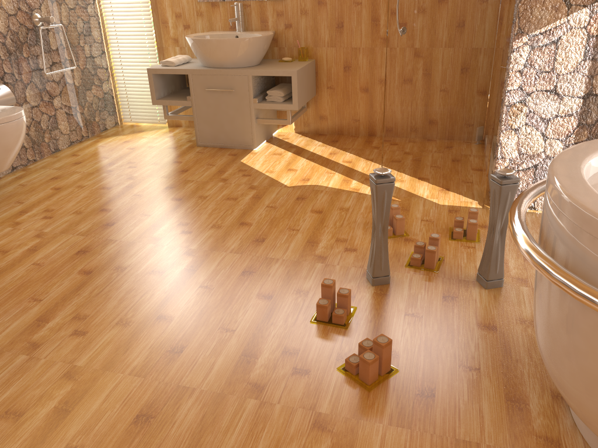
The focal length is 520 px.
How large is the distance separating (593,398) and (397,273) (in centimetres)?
106

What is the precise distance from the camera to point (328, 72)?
3.90 metres

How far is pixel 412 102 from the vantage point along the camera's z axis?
3234 millimetres

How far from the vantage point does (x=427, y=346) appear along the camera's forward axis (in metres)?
1.75

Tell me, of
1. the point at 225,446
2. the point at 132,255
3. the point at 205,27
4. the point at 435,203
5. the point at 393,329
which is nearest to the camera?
the point at 225,446

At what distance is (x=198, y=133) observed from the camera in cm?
387

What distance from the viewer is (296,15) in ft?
12.4

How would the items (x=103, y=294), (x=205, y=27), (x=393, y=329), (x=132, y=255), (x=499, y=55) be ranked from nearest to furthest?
(x=393, y=329) → (x=103, y=294) → (x=132, y=255) → (x=499, y=55) → (x=205, y=27)

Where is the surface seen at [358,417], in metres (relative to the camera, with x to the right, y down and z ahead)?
(0.17, 0.55, 1.47)

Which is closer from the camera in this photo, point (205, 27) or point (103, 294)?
point (103, 294)

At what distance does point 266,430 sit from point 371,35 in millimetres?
3031

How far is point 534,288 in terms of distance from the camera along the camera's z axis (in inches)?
54.7

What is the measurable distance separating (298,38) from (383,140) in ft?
3.94

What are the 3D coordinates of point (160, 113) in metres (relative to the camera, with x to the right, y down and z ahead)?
(-1.18, -0.95, 4.44)

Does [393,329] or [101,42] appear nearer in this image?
[393,329]

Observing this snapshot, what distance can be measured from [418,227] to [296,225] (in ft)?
1.98

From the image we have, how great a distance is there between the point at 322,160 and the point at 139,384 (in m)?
2.22

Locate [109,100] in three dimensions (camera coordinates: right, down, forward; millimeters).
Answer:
(-1607, -1048, 4392)

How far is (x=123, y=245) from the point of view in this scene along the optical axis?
248 centimetres

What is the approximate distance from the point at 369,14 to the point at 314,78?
597mm

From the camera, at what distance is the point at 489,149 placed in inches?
104

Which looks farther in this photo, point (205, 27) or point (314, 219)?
point (205, 27)

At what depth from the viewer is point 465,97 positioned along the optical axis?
3499mm
